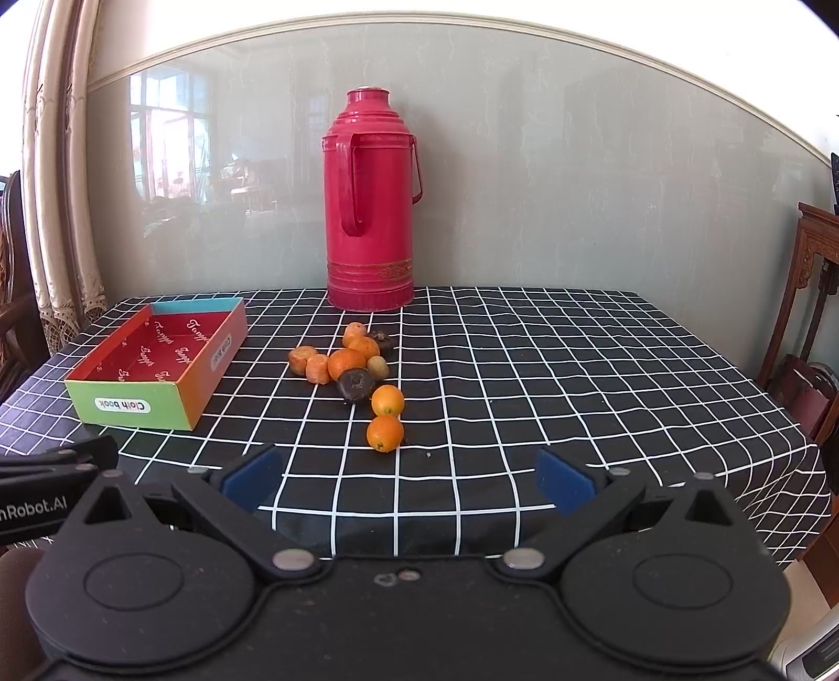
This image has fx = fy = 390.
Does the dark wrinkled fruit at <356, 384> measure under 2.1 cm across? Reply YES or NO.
NO
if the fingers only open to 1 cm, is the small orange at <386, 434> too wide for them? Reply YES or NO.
YES
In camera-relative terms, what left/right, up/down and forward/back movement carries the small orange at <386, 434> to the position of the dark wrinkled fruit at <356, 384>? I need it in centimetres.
3.3 cm left, 3.6 cm up, 6.6 cm forward
